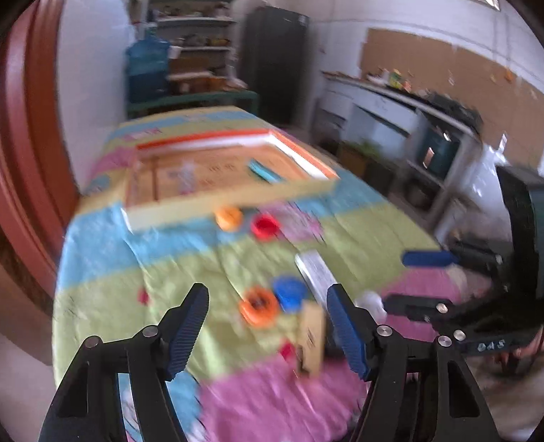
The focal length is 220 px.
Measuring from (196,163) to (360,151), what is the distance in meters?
1.347

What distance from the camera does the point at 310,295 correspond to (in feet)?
0.624

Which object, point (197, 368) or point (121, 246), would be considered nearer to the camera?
point (197, 368)

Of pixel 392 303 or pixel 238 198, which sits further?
pixel 238 198

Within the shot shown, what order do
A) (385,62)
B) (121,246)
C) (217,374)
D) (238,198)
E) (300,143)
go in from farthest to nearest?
(385,62) → (300,143) → (238,198) → (121,246) → (217,374)

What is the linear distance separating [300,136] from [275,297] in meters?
2.308

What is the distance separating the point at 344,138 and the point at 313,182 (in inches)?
54.60

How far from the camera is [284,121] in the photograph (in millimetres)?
2419

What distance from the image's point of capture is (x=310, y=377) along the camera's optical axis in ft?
0.428

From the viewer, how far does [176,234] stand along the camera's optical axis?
0.228 metres

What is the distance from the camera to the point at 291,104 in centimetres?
231.2

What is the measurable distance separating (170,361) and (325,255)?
199 millimetres

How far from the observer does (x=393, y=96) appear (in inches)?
38.98

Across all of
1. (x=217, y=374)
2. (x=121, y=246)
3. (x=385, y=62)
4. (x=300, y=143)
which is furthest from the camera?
(x=385, y=62)

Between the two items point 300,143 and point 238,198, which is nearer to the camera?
point 238,198

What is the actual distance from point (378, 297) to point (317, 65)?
2620 millimetres

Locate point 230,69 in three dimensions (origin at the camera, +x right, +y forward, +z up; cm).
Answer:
(-25.6, 112.1, 95.2)

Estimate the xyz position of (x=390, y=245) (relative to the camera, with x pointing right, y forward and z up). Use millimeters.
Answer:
(159, 261, -32)

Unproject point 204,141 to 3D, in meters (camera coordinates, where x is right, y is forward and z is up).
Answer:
(-0.136, 0.411, 0.162)

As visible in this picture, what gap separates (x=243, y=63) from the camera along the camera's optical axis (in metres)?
1.930

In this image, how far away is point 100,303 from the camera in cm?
14.5

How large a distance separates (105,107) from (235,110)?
19.15 inches

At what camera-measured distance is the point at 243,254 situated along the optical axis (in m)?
0.221
